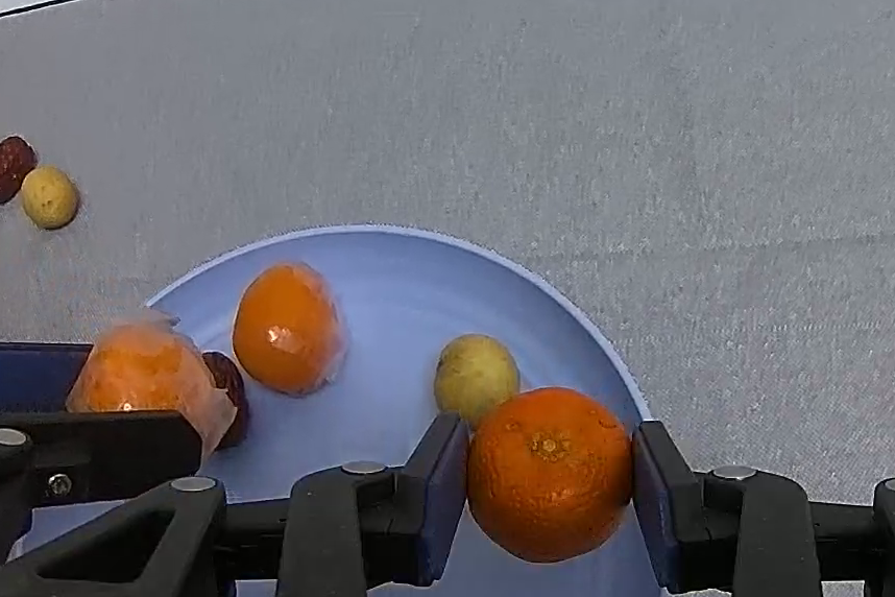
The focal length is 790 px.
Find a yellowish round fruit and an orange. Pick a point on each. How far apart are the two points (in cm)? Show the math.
Yellowish round fruit: pixel (474, 366), depth ≈ 22.2 cm
Orange: pixel (549, 470), depth ≈ 13.5 cm
Gap in the image plane ≈ 2.3 cm
Depth gap = 22.2 - 13.5 = 8.7 cm
Straight-line distance = √(gap in the image plane² + depth gap²) = √(2.3² + 8.7²) = 9.0 cm
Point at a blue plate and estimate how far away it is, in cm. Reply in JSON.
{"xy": [410, 291], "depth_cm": 25.2}
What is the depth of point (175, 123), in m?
0.330
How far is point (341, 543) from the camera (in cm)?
8.0
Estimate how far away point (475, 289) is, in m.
0.245
